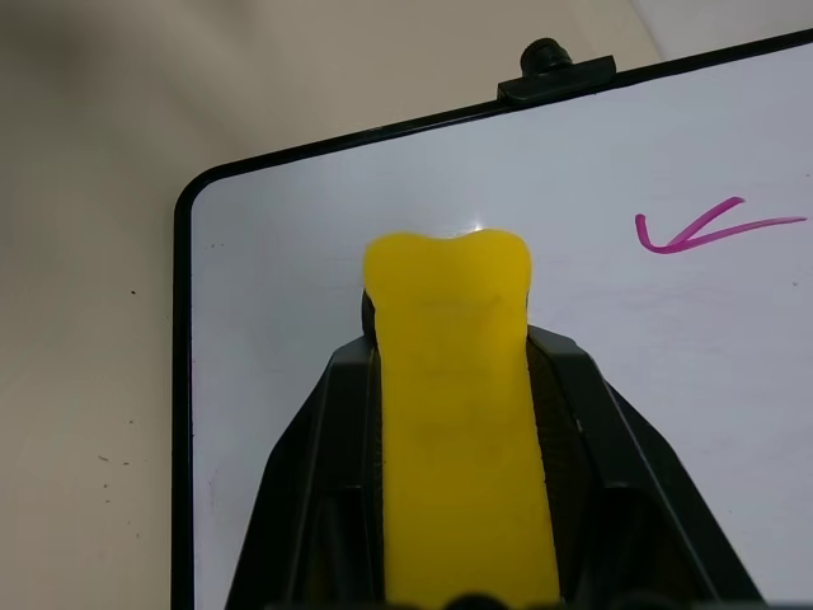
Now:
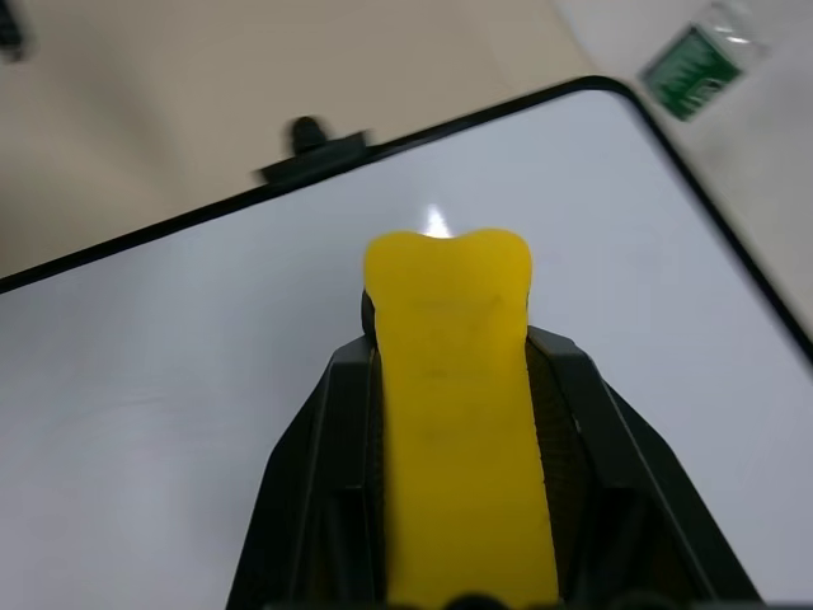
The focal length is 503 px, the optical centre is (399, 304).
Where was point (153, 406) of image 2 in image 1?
hidden
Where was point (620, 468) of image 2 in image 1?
on the gripper
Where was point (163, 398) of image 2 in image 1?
hidden
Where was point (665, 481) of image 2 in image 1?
on the gripper
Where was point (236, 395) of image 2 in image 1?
hidden
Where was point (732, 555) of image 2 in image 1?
on the gripper
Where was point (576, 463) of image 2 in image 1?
on the gripper
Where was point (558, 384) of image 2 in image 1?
on the gripper
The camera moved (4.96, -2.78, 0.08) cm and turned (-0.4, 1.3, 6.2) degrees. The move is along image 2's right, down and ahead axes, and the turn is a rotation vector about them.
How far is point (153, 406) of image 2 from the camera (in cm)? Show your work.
In image 1: hidden, so can't triangulate
Depth by eye ≈ 12.0 cm
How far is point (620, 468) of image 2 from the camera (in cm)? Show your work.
In image 1: it moves with the camera, so can't triangulate
Depth by eye ≈ 6.3 cm
